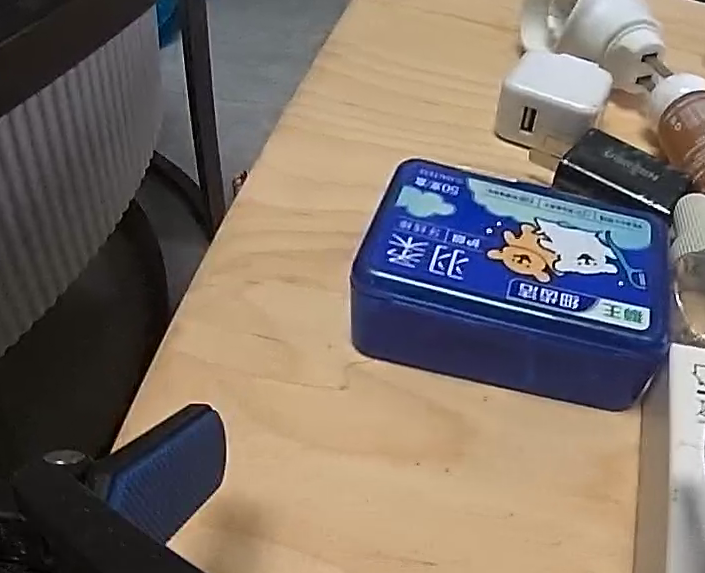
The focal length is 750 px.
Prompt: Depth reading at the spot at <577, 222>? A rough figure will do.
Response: roughly 199 millimeters

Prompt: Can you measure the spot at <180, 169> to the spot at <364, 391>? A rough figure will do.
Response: roughly 615 millimeters

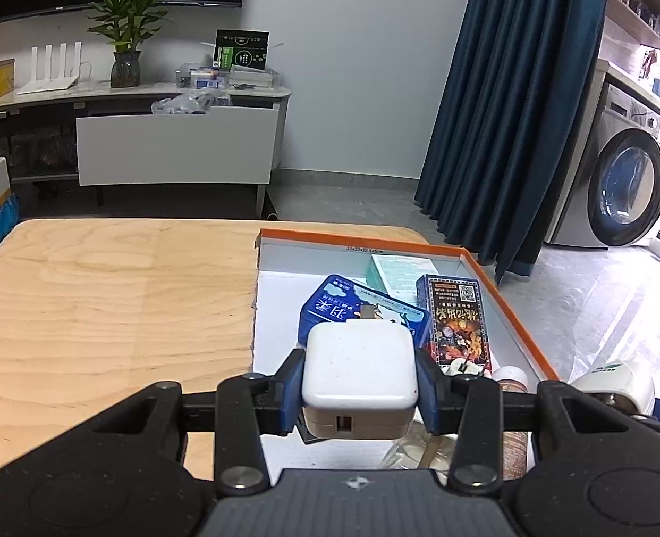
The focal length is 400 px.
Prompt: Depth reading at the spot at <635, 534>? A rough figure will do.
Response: roughly 33 millimeters

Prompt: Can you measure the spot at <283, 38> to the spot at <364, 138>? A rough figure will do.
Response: roughly 479 millimeters

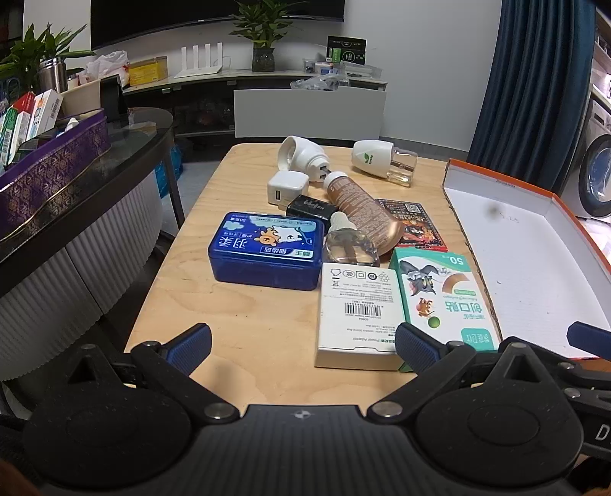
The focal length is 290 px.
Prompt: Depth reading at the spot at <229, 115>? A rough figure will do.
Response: roughly 1013 millimeters

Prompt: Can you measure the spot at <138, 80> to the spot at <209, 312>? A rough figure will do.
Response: roughly 1289 millimeters

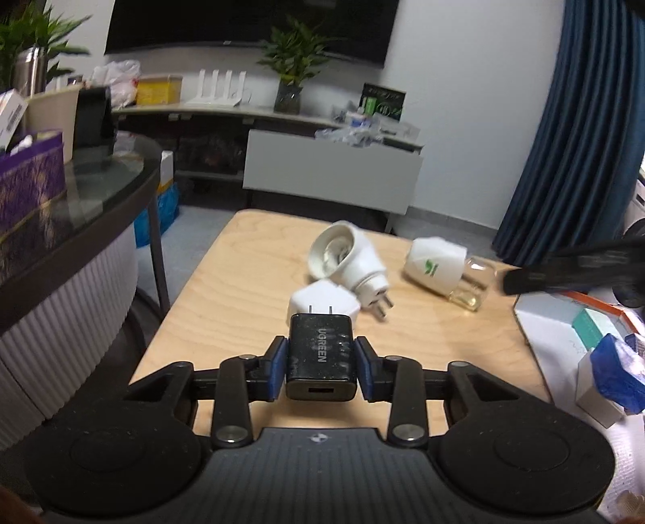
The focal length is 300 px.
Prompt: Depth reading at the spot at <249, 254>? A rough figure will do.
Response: roughly 276 millimeters

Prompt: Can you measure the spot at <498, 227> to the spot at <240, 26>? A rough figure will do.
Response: roughly 1511 millimeters

